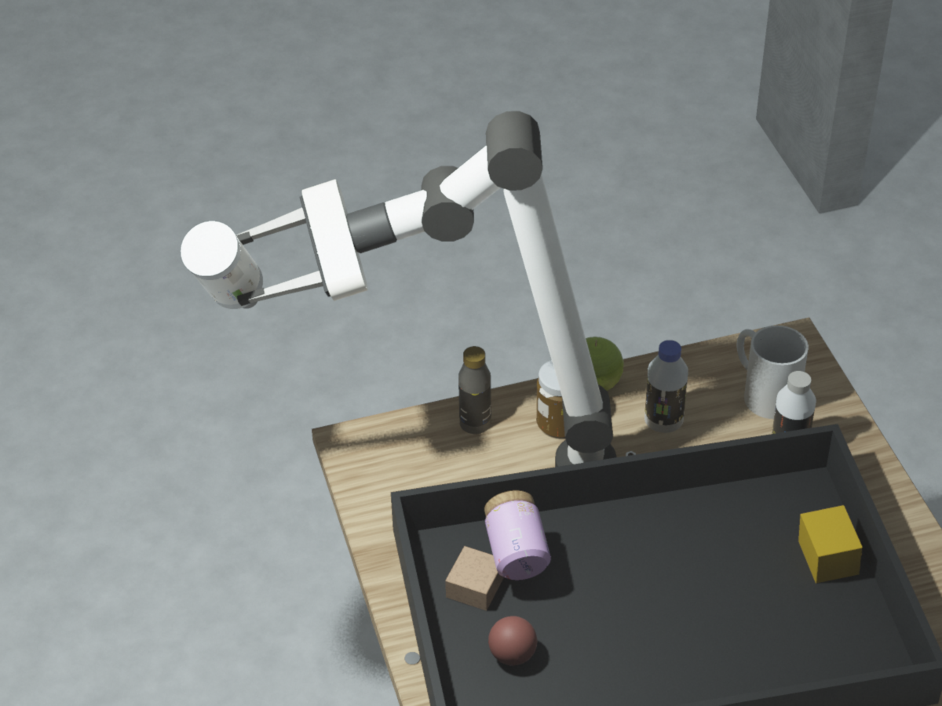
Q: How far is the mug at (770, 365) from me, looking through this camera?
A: 8.3 ft
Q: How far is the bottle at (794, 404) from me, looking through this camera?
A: 8.2 ft
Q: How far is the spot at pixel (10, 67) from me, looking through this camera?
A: 14.5 ft
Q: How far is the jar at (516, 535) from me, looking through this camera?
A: 7.7 ft
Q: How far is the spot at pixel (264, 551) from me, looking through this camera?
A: 11.1 ft
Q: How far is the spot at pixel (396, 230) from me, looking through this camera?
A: 7.4 ft
